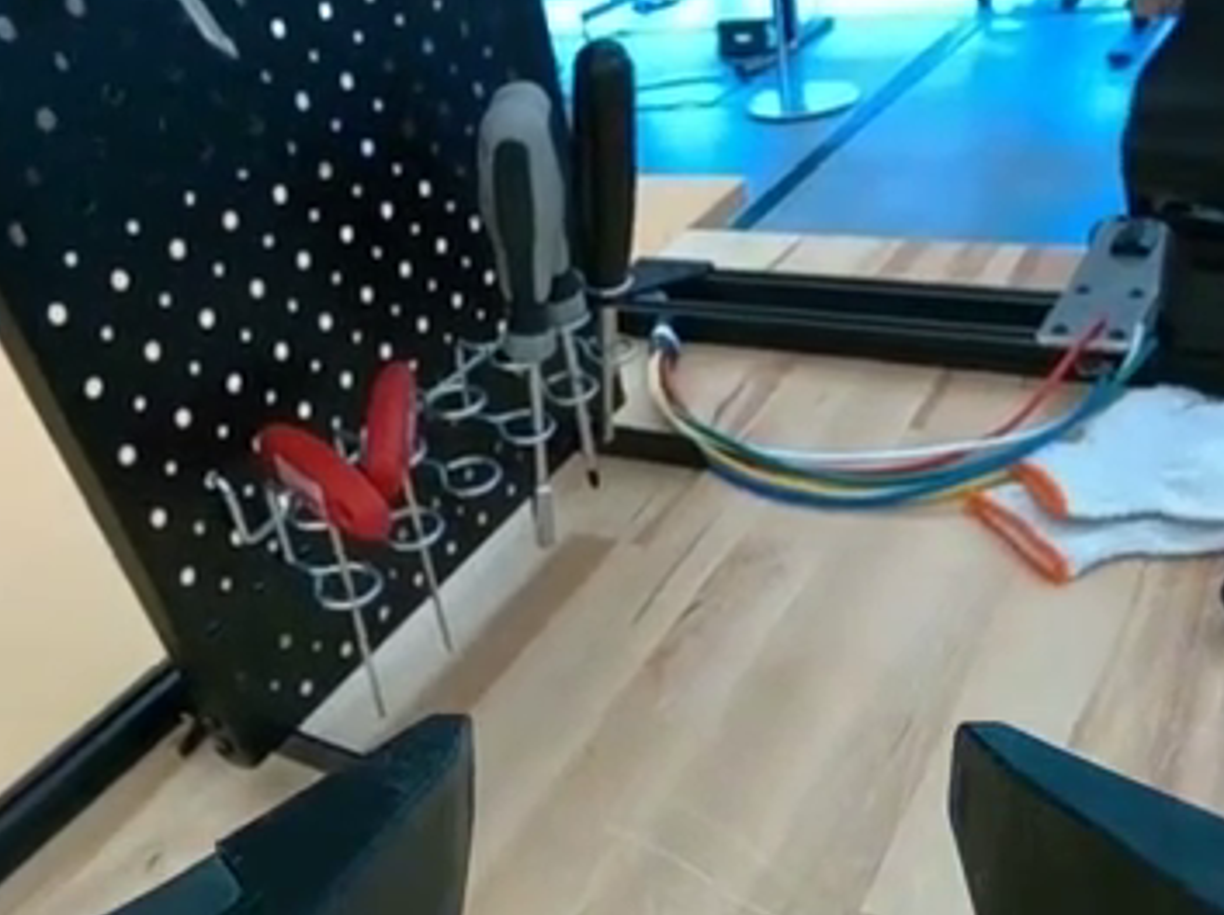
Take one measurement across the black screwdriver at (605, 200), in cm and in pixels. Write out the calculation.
Actual size ≈ 19.2 cm
Opposite edges: (605, 39), (605, 438)
Size in pixels = 438 − 39 = 399 px
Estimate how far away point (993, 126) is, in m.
3.331
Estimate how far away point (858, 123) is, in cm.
356.8
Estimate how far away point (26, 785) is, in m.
0.483
